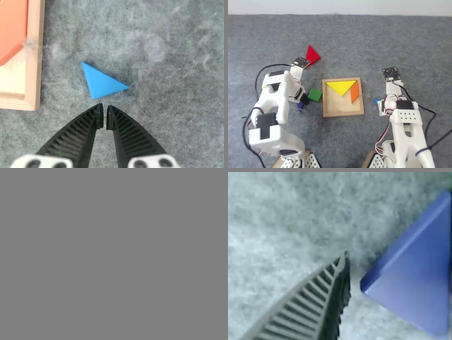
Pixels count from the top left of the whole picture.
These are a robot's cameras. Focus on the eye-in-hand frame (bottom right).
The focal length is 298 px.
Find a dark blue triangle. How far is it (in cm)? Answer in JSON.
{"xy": [418, 270], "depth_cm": 11.5}
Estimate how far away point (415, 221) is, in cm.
11.4
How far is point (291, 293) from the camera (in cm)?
9.9
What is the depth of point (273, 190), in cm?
11.1
